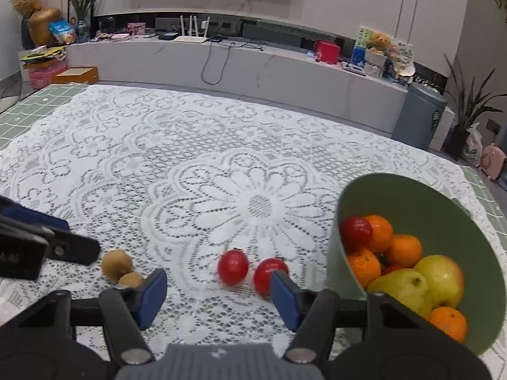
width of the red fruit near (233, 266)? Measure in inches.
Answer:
1.0 inches
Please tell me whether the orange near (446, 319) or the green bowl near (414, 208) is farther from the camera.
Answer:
The green bowl
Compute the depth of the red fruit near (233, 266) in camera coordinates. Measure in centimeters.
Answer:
23.3 centimeters
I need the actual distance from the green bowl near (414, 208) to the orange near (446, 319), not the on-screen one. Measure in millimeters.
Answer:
137 millimeters
